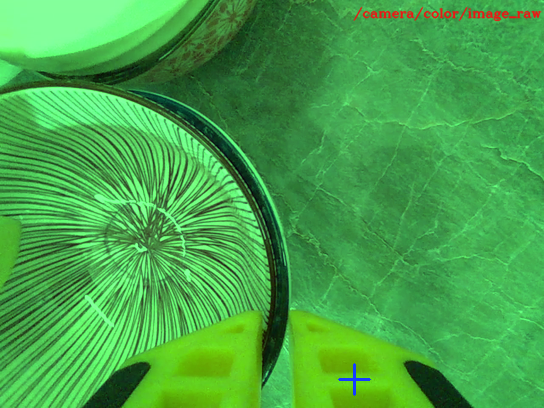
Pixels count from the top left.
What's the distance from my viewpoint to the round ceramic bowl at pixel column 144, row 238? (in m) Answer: 0.137 m.
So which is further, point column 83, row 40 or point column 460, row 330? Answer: Point column 460, row 330.
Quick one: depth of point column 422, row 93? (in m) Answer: 0.126 m.
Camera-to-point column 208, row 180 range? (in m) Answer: 0.116 m.
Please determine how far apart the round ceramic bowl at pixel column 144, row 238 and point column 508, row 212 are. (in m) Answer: 0.140 m.
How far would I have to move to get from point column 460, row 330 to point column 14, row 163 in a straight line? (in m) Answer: 0.170 m.
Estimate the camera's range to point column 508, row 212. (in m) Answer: 0.119 m.
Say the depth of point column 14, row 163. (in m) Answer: 0.108 m.
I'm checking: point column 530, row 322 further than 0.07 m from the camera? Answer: Yes.
